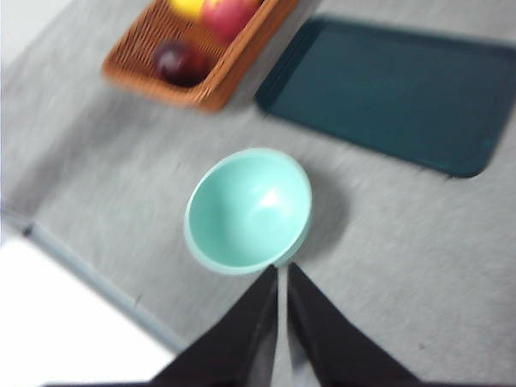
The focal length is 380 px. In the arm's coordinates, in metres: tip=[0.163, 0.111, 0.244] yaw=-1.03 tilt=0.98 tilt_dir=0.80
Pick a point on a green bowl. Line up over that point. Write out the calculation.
Green bowl: pixel (250, 206)
Going straight down, the gripper lands at: (380, 366)
Error right in the picture ≈ -0.110 m
Error up in the picture ≈ 0.151 m
Picture right, in the arm's axes = (cos(yaw), sin(yaw)) = (cos(-1.03), sin(-1.03)) = (0.515, -0.857)
Picture up, in the arm's axes = (-sin(yaw), cos(yaw)) = (0.857, 0.515)
Move = error right × picture right + error up × picture up = -0.110 × (0.515, -0.857) + 0.151 × (0.857, 0.515) = (0.073, 0.172) m
Goal = tip + move = (0.163, 0.111) + (0.073, 0.172) = (0.236, 0.283) m
Length of the move = √(0.073² + 0.172²) = 0.187 m
Lined up before the move (within 0.02 m)? 0.187 ≥ 0.02, so no
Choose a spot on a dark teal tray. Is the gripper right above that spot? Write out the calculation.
Dark teal tray: pixel (424, 99)
Going straight down, the gripper lands at: (380, 366)
Error right in the picture ≈ 0.079 m
Error up in the picture ≈ 0.246 m
Picture right, in the arm's axes = (cos(yaw), sin(yaw)) = (cos(-1.03), sin(-1.03)) = (0.515, -0.857)
Picture up, in the arm's axes = (-sin(yaw), cos(yaw)) = (0.857, 0.515)
Move = error right × picture right + error up × picture up = 0.079 × (0.515, -0.857) + 0.246 × (0.857, 0.515) = (0.252, 0.059) m
Goal = tip + move = (0.163, 0.111) + (0.252, 0.059) = (0.415, 0.170) m
Length of the move = √(0.252² + 0.059²) = 0.259 m
Lined up (within 0.02 m)? 0.259 ≥ 0.02, so no
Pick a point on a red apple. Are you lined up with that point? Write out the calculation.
Red apple: pixel (228, 8)
Going straight down, the gripper lands at: (380, 366)
Error right in the picture ≈ -0.118 m
Error up in the picture ≈ 0.384 m
Picture right, in the arm's axes = (cos(yaw), sin(yaw)) = (cos(-1.03), sin(-1.03)) = (0.515, -0.857)
Picture up, in the arm's axes = (-sin(yaw), cos(yaw)) = (0.857, 0.515)
Move = error right × picture right + error up × picture up = -0.118 × (0.515, -0.857) + 0.384 × (0.857, 0.515) = (0.268, 0.299) m
Goal = tip + move = (0.163, 0.111) + (0.268, 0.299) = (0.431, 0.410) m
Length of the move = √(0.268² + 0.299²) = 0.402 m
Lined up (within 0.02 m)? 0.402 ≥ 0.02, so no
